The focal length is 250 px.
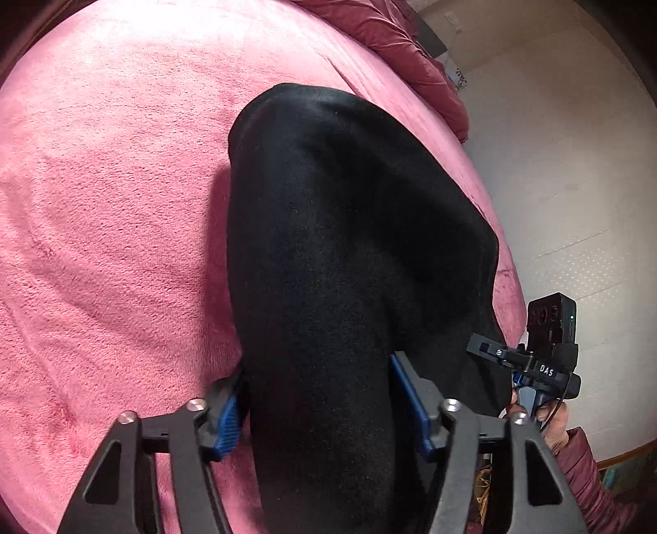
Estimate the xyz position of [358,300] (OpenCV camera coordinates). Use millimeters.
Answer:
(13, 5, 92)

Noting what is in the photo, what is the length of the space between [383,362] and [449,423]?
0.042m

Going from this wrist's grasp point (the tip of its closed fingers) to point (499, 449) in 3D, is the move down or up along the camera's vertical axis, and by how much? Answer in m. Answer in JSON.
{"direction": "down", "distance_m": 0.019}

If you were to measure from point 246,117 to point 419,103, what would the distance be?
3.063ft

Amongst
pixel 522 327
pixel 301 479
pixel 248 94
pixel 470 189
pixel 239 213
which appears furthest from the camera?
pixel 522 327

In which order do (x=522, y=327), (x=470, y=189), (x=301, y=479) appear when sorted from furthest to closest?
(x=522, y=327) → (x=470, y=189) → (x=301, y=479)

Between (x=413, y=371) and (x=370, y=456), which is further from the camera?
(x=413, y=371)

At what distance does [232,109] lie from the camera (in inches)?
5.68

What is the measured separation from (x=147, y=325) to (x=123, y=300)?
1.6 centimetres

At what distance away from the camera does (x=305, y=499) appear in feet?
0.217

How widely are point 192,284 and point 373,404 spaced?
94 millimetres

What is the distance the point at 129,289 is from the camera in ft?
0.286

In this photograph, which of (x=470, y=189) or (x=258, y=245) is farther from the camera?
(x=470, y=189)

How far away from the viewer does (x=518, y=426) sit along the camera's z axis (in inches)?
2.14

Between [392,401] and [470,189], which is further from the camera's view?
[470,189]

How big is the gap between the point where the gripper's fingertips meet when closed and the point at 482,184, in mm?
1281

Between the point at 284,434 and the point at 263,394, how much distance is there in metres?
0.016

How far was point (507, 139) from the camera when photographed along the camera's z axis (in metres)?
1.335

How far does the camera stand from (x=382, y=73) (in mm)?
526

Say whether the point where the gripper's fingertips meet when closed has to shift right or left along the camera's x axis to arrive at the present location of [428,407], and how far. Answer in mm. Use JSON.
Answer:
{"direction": "right", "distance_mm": 35}

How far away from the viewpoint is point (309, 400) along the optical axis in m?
0.073

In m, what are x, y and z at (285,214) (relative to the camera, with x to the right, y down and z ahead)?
(-0.013, -0.025, 0.085)

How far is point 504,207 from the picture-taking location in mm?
1457

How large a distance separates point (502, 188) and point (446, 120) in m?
0.796

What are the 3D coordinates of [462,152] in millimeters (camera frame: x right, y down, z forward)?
(679, -653, 969)

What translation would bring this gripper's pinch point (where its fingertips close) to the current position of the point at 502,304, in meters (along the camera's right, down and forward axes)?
(0.476, 0.015, 0.415)

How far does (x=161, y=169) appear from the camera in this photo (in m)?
0.105
